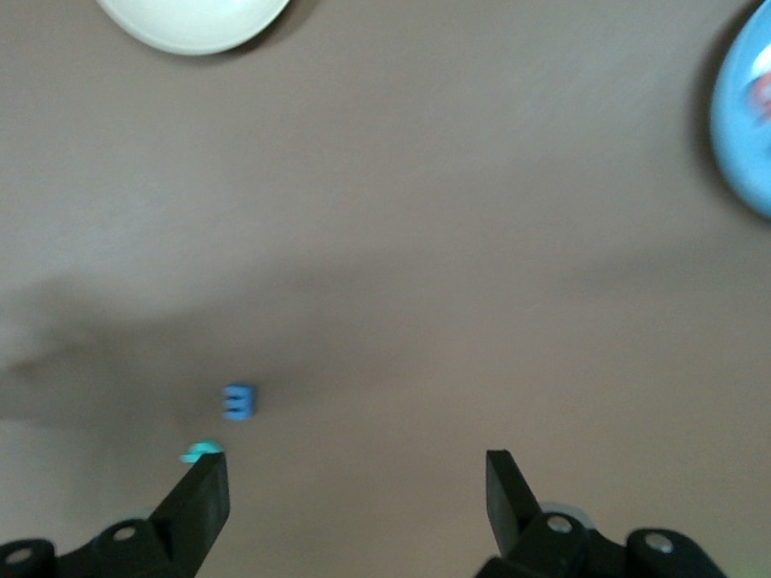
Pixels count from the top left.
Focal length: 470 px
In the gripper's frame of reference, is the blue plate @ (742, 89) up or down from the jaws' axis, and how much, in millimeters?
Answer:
Up: 192 mm
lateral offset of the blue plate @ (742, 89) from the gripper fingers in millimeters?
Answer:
Right: 288 mm
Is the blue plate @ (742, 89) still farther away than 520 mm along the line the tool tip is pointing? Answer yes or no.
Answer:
No
